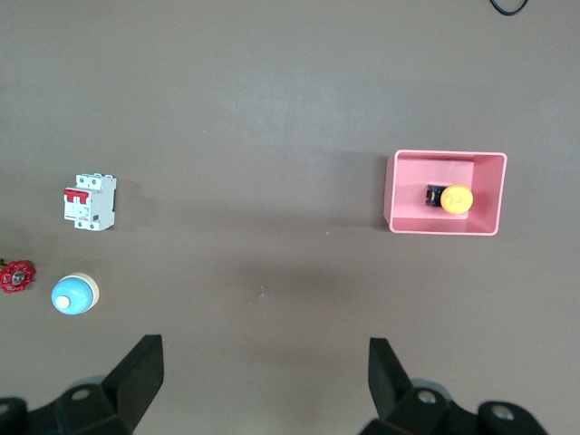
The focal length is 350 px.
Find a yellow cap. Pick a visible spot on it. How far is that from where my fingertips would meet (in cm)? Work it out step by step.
Where the fingertips would meet: pixel (269, 346), depth ≈ 16.4 cm
Yellow cap: pixel (456, 197), depth ≈ 44.2 cm
Ahead = object depth − fingertip depth = 44.2 − 16.4 = 27.8 cm
Right of the fingertips ≈ 21.8 cm
Down from the fingertips ≈ -8.7 cm
Distance = √(ahead² + right² + down²) = √(27.8² + 21.8² + (-8.7)²) = 36.4 cm
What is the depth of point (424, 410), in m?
0.098
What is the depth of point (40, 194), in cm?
53.5
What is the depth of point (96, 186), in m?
0.488
